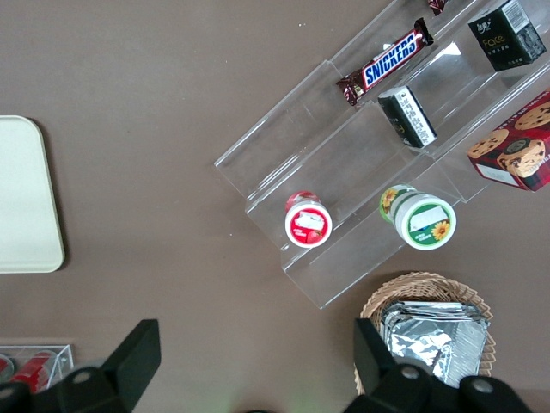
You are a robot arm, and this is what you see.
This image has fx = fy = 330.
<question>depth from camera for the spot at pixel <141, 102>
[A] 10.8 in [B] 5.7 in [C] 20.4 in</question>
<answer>[C] 20.4 in</answer>
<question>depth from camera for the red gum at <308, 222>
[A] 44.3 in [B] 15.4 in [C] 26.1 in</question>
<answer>[B] 15.4 in</answer>
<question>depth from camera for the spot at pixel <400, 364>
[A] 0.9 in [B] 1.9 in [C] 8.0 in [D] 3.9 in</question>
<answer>[D] 3.9 in</answer>
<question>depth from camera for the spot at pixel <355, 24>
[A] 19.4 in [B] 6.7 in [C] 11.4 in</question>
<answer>[A] 19.4 in</answer>
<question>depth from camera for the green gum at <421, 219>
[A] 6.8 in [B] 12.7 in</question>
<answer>[B] 12.7 in</answer>
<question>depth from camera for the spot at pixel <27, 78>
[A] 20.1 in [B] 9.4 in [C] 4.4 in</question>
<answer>[A] 20.1 in</answer>
